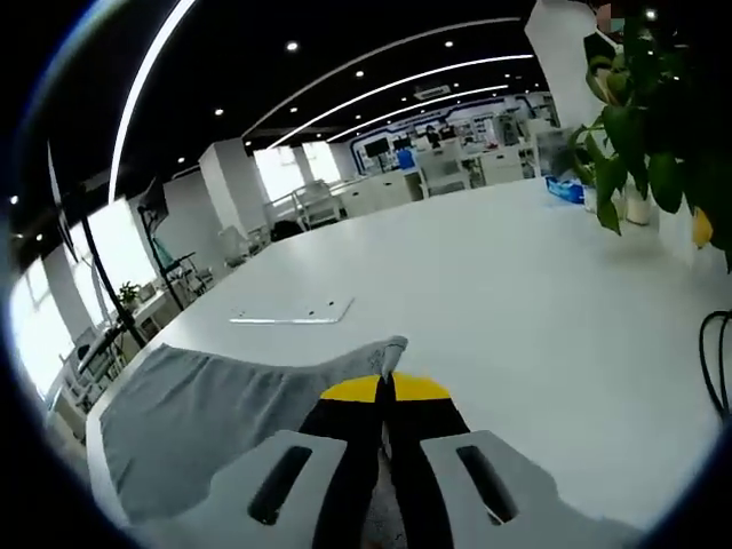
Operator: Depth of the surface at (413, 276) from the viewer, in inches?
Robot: 13.7 inches
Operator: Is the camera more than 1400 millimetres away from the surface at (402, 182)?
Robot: Yes
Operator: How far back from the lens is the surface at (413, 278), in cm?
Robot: 34.2 centimetres
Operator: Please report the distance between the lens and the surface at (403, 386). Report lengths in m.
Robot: 0.096 metres
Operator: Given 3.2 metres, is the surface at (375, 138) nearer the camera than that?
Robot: No
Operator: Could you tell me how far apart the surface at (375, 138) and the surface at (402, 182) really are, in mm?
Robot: 4015 millimetres
